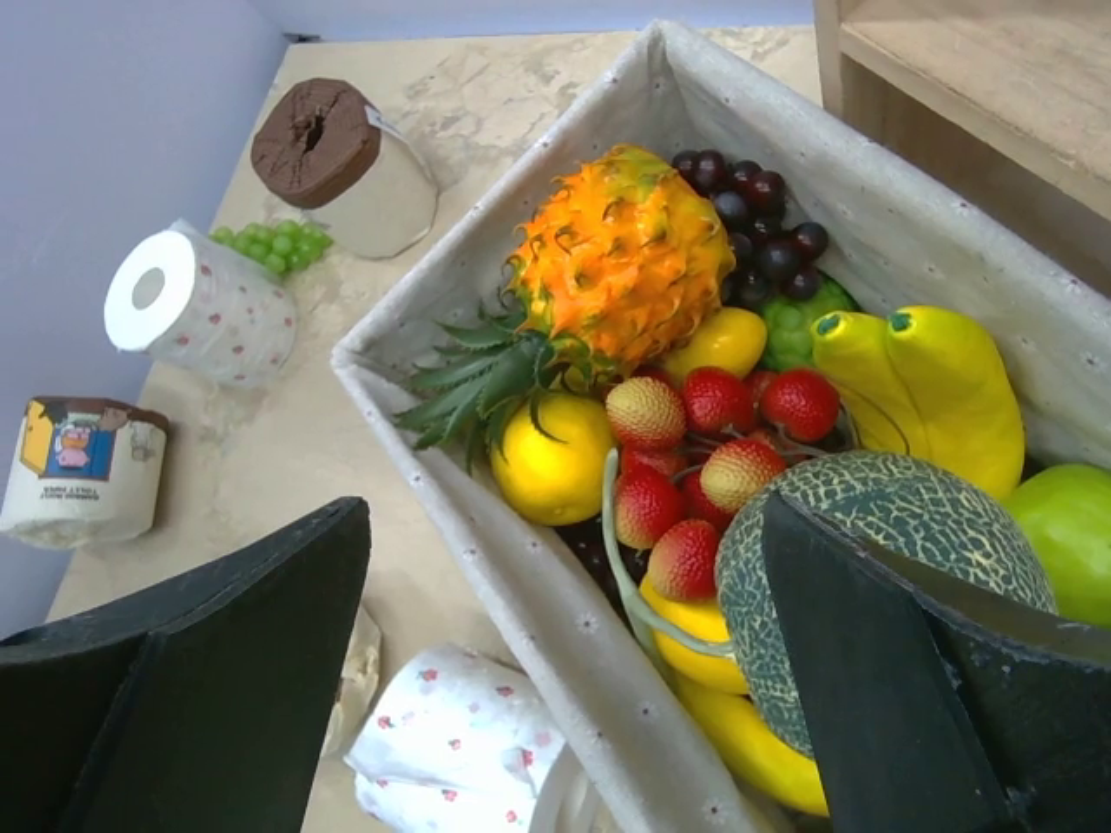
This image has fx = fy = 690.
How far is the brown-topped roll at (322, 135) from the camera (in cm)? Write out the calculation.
Physical size ≈ 10.4 cm
Edge pixels: (269, 189), (362, 96)
Apparent size = √((362 − 269)² + (189 − 96)²) = 132 px
Depth = focal length × physical size ÷ apparent size = 690 × 10.4 ÷ 132 = 54.4 cm
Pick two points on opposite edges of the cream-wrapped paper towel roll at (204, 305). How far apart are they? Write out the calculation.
Physical size ≈ 11.0 cm
Edge pixels: (184, 367), (224, 247)
Apparent size = √((224 − 184)² + (367 − 247)²) = 126 px
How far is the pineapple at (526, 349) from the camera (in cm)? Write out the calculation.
Physical size ≈ 17.8 cm
Edge pixels: (420, 449), (694, 193)
Apparent size = √((694 − 420)² + (449 − 193)²) = 375 px
Depth = focal length × physical size ÷ apparent size = 690 × 17.8 ÷ 375 = 32.8 cm
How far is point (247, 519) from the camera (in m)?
0.608
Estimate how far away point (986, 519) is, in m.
0.221
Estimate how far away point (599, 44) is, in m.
0.587
